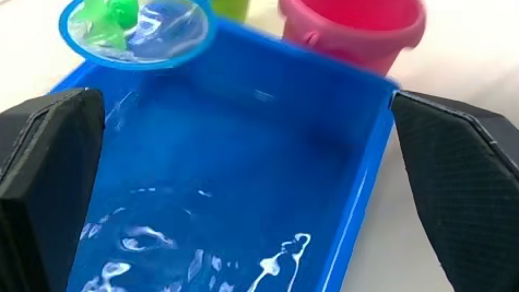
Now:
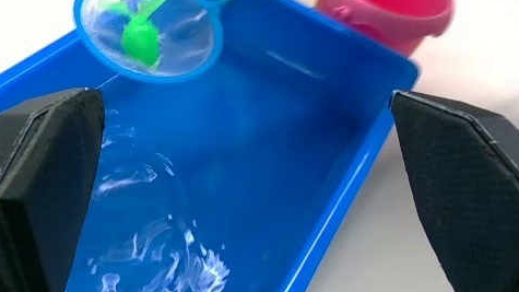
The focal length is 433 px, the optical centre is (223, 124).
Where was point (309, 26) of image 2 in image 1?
[281, 58]
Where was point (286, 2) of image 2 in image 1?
[253, 37]
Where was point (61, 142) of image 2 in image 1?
on the gripper
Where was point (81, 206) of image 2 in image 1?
on the gripper
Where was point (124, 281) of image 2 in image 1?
out of view
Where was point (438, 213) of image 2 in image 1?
on the gripper
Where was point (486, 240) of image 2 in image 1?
on the gripper
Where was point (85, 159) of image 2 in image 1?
on the gripper
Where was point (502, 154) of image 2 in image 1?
on the gripper
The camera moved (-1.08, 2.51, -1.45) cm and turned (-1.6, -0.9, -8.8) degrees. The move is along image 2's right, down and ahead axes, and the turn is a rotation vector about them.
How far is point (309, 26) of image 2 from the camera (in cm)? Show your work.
In image 1: (281, 58)
Lens distortion: small
Without the rotation = (281, 58) rotated by (1.6, 0.9, 8.8) degrees = (299, 56)
Parallax in y = 56 - 26 = 30 px
Pixels from centre = 56 - 124 = -68 px
Depth = (focal length × move down - pixels from centre × move ahead) / parallax = (433 × 2.51 - (-68) × (-1.45)) / 30 = (1086.83 - 98.6) / 30 = 988.23 / 30 = 32.9 cm
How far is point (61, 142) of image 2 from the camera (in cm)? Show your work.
In image 1: it moves with the camera, so can't triangulate
Depth ≈ 7.0 cm
